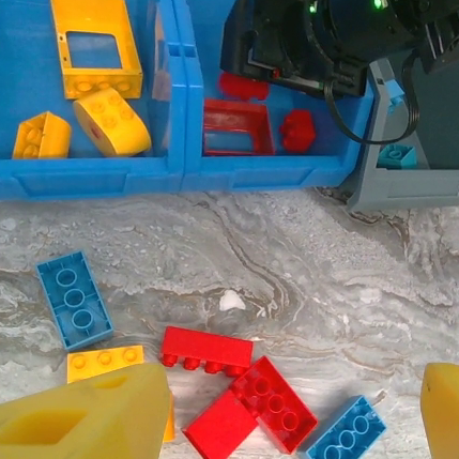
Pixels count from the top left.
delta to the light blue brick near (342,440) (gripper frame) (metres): right by 0.04, down by 0.21 and forward by 0.15
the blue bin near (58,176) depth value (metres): 0.29
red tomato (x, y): not in this picture
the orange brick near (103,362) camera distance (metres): 0.28
